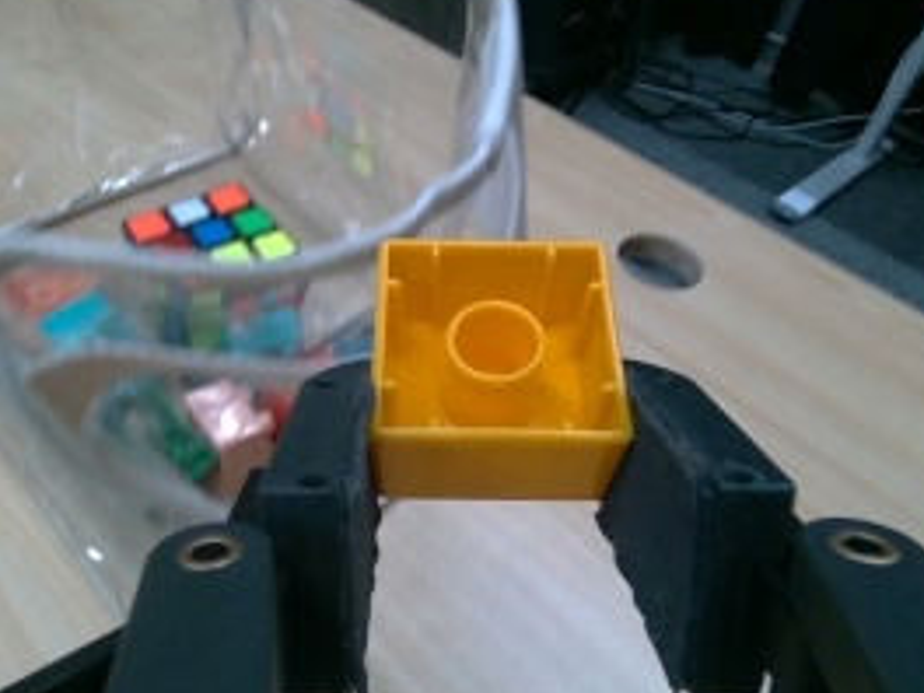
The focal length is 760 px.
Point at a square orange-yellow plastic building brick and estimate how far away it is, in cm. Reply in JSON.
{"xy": [463, 400], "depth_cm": 10.0}
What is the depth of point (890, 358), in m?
0.405
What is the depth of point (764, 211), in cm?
167.7
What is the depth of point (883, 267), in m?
1.585
